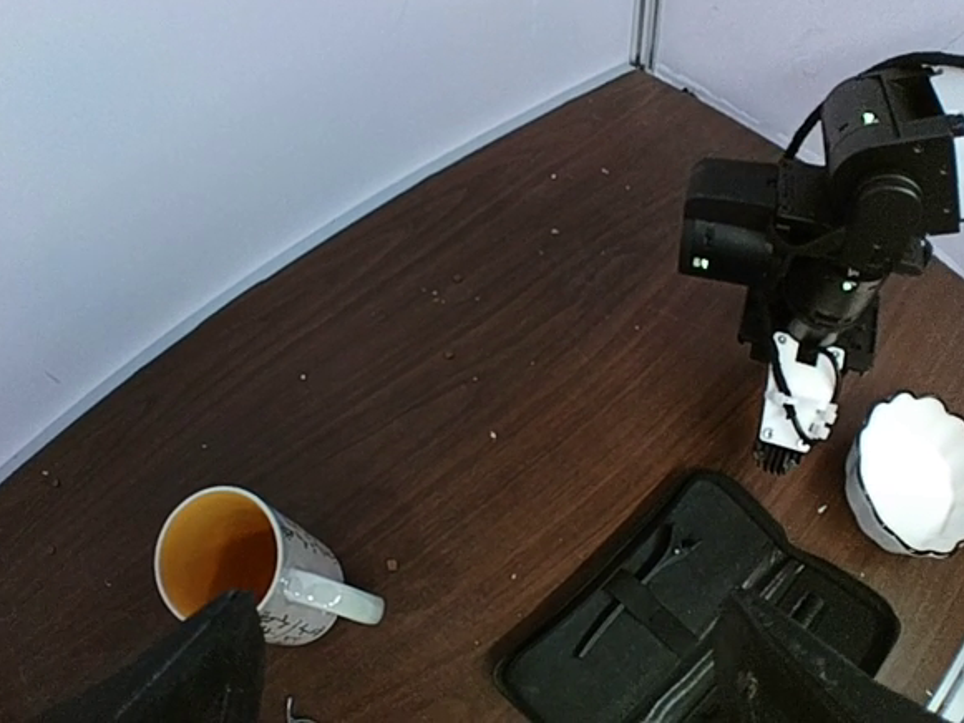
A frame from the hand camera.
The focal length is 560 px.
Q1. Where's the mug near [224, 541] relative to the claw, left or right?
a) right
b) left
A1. b

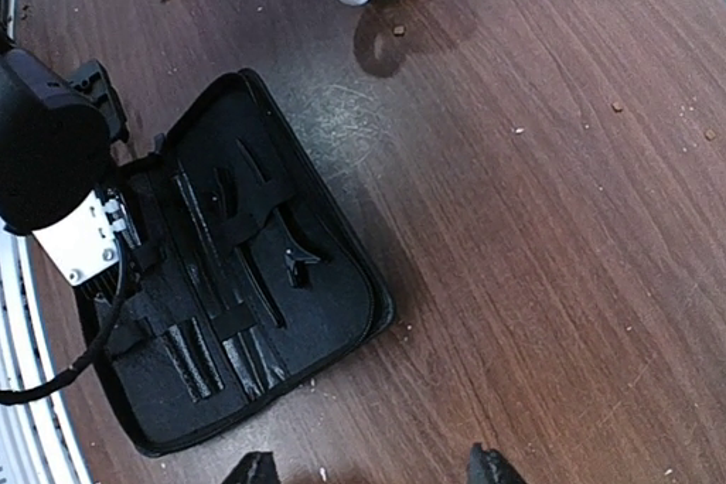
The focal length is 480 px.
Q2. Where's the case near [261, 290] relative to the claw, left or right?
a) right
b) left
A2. b

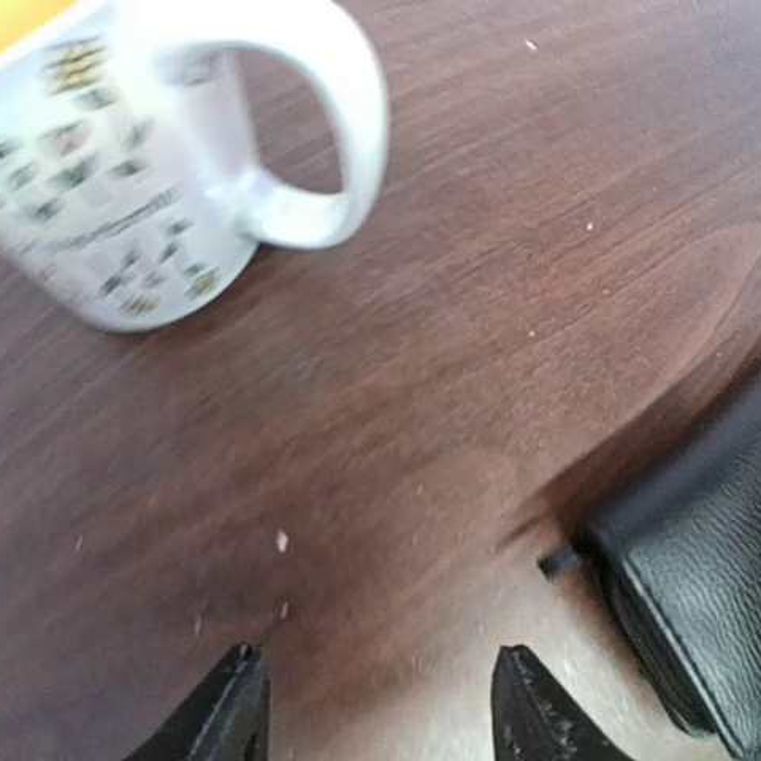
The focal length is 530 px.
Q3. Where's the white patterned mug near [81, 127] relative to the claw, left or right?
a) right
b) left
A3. b

